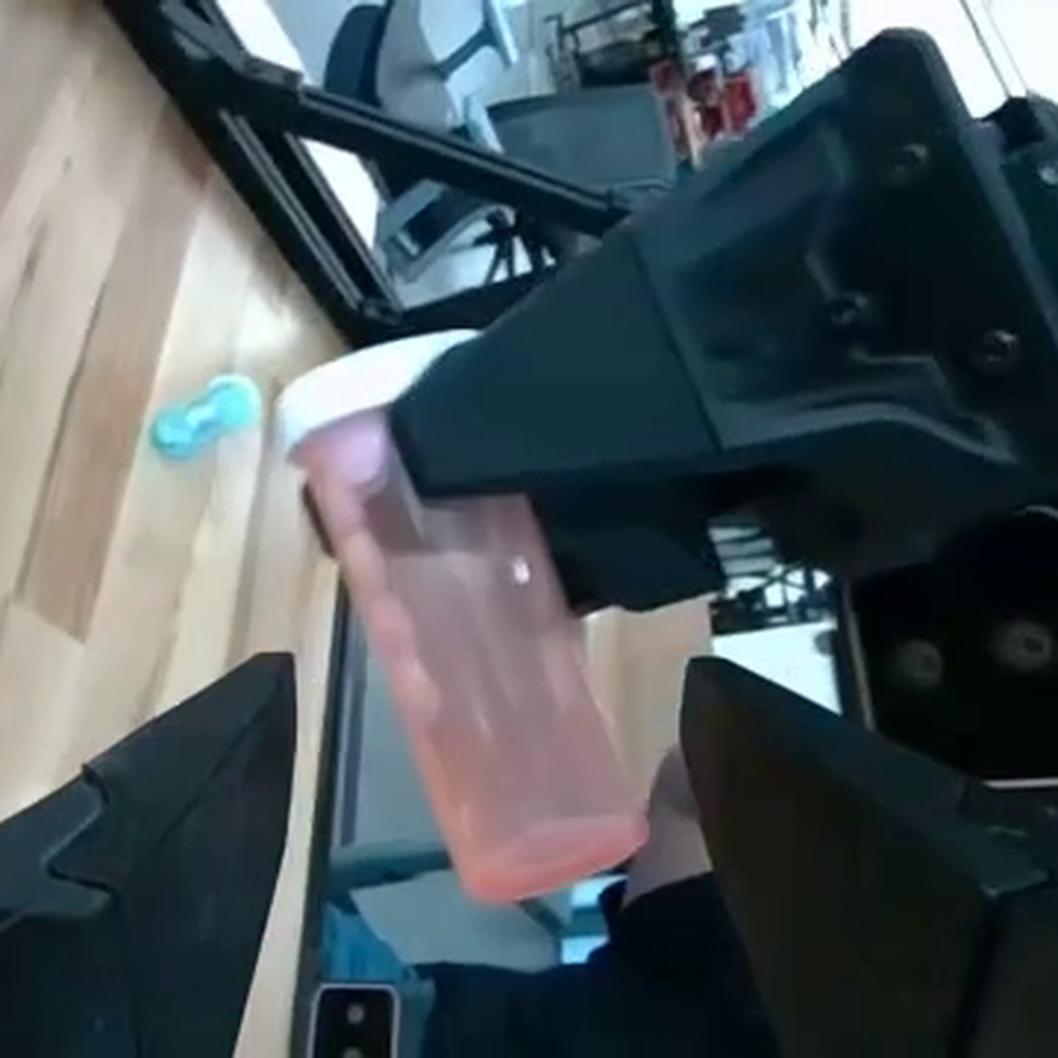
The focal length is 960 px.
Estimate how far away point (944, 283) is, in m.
0.12
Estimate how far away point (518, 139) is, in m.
2.50
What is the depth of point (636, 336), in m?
0.12
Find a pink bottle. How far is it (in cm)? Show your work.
Pixel: (477, 633)
Opposite edges: (374, 651), (556, 584)
Apparent size = sqrt((556 - 374)^2 + (651 - 584)^2) = 194 px
Real size: about 2.5 cm
Depth = focal length * real size / apparent size = 960 * 2.5 / 194 = 12.4 cm
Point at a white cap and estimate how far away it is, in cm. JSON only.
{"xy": [360, 383], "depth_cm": 11.4}
